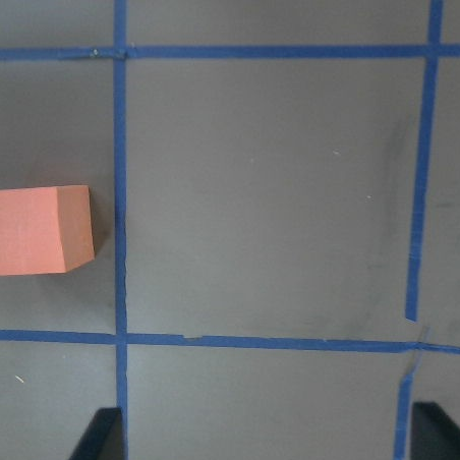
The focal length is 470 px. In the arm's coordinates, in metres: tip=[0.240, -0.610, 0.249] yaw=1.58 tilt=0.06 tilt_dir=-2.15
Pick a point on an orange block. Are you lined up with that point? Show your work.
Orange block: at (38, 228)
Going straight down, the gripper lands at: (259, 294)
Gap right in the picture ≈ -0.156 m
Gap up in the picture ≈ 0.061 m
Picture right, in the arm's axes = (cos(yaw), sin(yaw)) = (cos(1.58), sin(1.58)) = (-0.009, 1.000)
Picture up, in the arm's axes = (-sin(yaw), cos(yaw)) = (-1.000, -0.009)
Move = gap right * picture right + gap up * picture up = -0.156 * (-0.009, 1.000) + 0.061 * (-1.000, -0.009) = (-0.060, -0.157) m
Target = tip + move = (0.240, -0.610) + (-0.060, -0.157) = (0.180, -0.767) m
Length of the move = sqrt((-0.060)^2 + (-0.157)^2) = 0.168 m
Lined up (within 0.02 m)? 0.168 >= 0.02, so no
